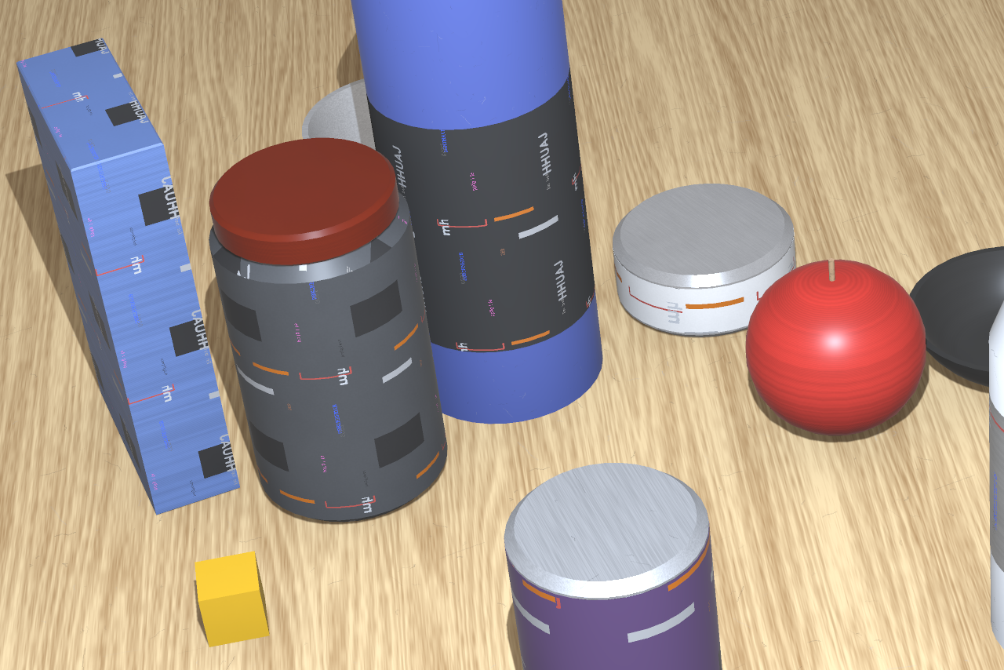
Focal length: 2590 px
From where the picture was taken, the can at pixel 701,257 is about 1.19 m away.
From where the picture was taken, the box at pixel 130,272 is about 1.07 m away.
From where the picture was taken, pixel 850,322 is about 1.09 m away.
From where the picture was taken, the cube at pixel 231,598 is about 1.05 m away.
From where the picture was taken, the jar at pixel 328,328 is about 1.05 m away.
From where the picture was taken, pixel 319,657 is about 1.05 m away.
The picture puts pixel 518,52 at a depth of 1.06 m.
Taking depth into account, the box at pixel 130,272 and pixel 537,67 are 0.19 m apart.
